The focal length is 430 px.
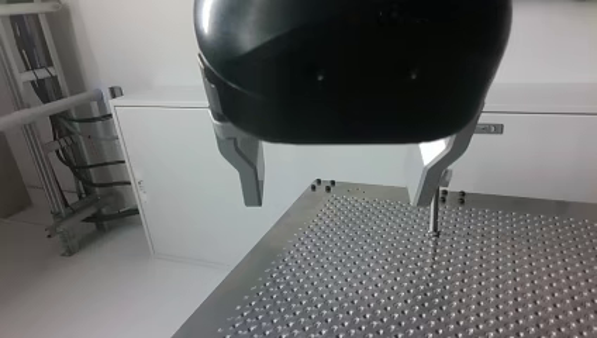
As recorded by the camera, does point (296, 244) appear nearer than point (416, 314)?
No

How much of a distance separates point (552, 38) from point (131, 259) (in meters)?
1.837

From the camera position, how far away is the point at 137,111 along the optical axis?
159.1cm

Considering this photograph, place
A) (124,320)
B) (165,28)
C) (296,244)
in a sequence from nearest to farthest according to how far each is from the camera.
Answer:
(296,244)
(124,320)
(165,28)

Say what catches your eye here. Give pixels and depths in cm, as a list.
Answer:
- post (434, 214): 63.2 cm

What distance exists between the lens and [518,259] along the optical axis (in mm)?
571

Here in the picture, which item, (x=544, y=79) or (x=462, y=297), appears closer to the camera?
(x=462, y=297)

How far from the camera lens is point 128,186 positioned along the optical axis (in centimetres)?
215.2

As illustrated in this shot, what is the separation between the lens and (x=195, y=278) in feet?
5.882

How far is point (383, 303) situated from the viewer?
512mm

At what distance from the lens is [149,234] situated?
6.161ft

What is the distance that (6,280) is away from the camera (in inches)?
74.78

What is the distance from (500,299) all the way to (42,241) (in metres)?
2.323

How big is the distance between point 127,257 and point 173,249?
29.1 cm

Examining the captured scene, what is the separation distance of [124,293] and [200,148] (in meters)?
0.697

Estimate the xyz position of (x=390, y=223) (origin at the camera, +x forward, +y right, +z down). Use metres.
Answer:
(0.687, 0.140, 0.066)

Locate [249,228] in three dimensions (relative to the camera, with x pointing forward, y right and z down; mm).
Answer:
(1635, -205, 178)

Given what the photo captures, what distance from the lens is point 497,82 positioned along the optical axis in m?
1.326
